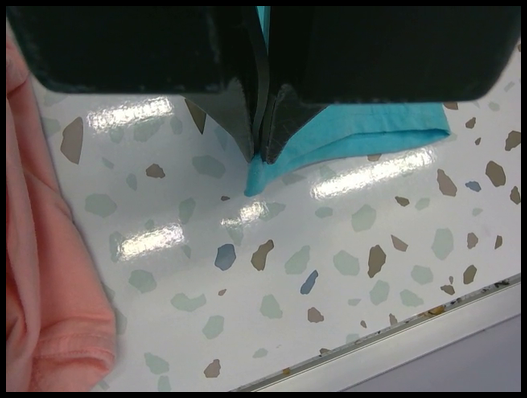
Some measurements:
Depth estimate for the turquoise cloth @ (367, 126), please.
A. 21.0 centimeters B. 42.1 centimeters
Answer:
A. 21.0 centimeters
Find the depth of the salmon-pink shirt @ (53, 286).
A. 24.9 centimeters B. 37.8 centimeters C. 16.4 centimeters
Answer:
C. 16.4 centimeters
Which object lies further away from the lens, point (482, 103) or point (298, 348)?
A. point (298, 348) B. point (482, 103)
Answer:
B. point (482, 103)
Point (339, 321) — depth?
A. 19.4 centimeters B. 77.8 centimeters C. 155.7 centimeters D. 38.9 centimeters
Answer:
A. 19.4 centimeters
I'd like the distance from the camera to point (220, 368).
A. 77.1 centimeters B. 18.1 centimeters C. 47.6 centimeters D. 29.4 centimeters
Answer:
B. 18.1 centimeters
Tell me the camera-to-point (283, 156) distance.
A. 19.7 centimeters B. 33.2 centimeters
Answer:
A. 19.7 centimeters
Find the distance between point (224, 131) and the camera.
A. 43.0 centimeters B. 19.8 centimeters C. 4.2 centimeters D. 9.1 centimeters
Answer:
B. 19.8 centimeters
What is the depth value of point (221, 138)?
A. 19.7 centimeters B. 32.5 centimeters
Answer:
A. 19.7 centimeters
